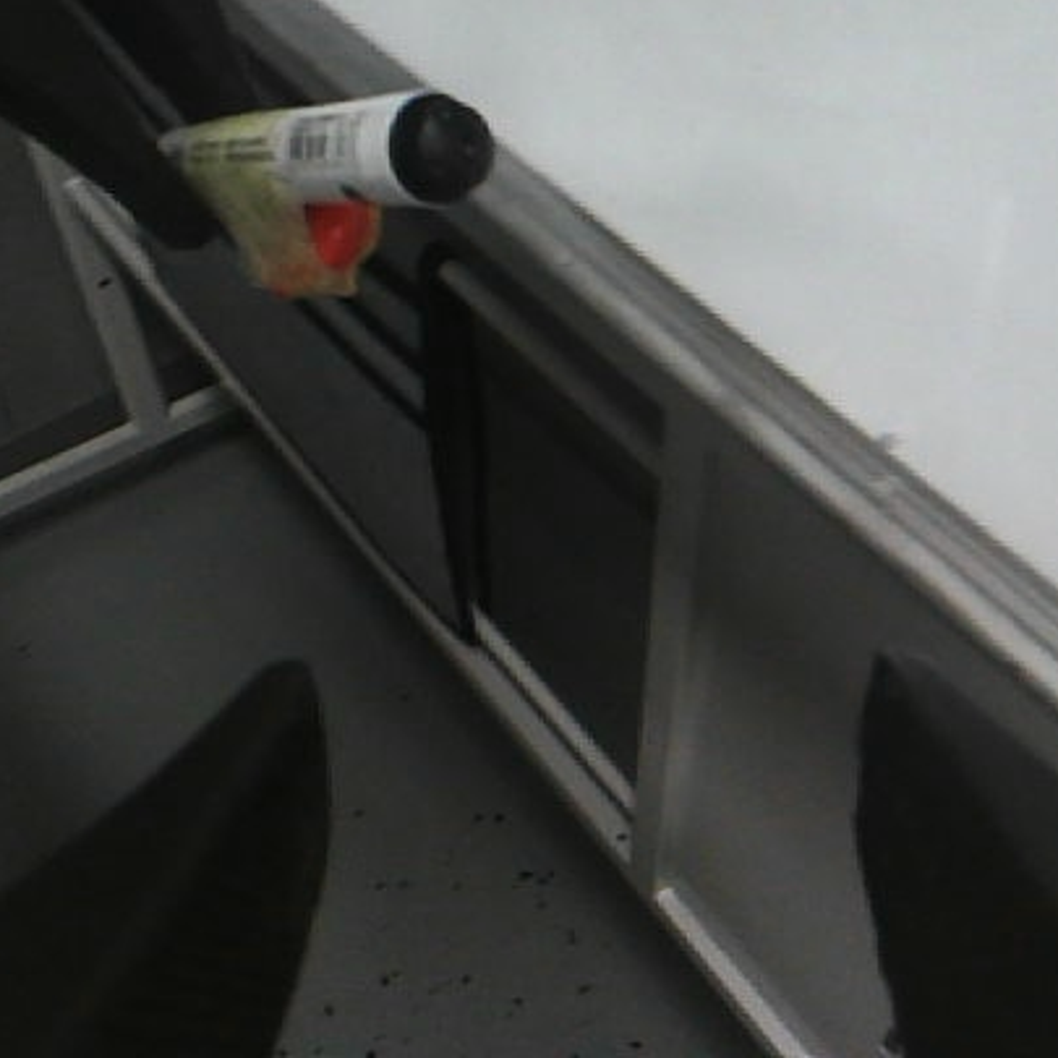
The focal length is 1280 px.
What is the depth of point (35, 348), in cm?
119.1
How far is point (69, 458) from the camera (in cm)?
129.3
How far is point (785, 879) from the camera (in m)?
0.530
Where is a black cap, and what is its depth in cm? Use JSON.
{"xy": [442, 150], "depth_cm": 18.9}
